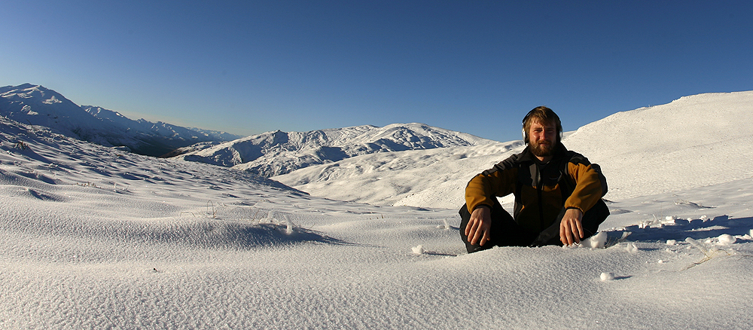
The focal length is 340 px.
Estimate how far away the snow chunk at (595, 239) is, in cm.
171.4
